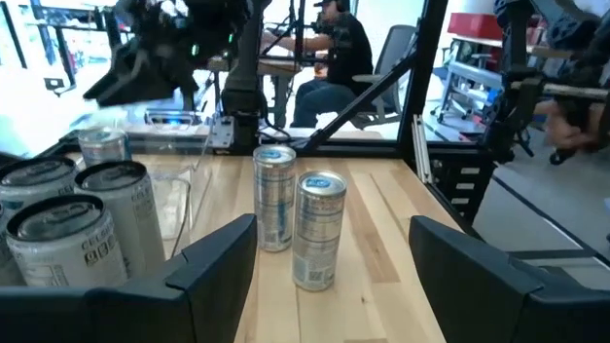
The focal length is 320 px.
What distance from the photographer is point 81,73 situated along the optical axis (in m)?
3.656

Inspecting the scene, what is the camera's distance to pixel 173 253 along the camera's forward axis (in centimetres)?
41.0

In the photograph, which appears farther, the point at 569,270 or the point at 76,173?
the point at 569,270

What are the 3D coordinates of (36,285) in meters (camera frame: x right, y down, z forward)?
(-0.176, 0.075, 0.204)

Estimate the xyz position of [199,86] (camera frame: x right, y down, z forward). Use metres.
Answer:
(-0.126, -0.102, 0.380)

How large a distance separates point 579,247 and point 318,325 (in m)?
2.234

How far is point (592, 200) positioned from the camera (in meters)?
2.354

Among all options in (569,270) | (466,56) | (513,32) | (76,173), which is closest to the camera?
(76,173)

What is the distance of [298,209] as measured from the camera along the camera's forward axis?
0.340 metres

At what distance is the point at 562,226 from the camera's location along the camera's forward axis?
6.626 ft

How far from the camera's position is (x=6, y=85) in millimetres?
3649

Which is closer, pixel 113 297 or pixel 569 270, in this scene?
pixel 113 297

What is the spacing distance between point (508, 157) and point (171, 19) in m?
0.779

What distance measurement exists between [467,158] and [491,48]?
327.0cm

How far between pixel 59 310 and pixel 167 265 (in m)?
0.034

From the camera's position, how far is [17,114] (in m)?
3.011

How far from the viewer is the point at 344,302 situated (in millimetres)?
361
